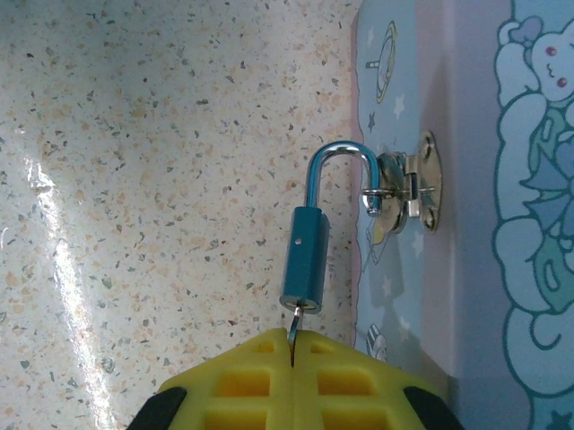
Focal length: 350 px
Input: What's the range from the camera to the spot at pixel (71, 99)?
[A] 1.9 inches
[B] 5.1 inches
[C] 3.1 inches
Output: B
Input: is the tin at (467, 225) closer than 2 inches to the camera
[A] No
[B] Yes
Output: A
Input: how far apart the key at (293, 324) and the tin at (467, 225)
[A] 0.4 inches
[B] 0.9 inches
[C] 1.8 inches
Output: C
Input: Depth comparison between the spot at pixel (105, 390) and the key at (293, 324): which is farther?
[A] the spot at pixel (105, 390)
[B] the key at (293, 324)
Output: A
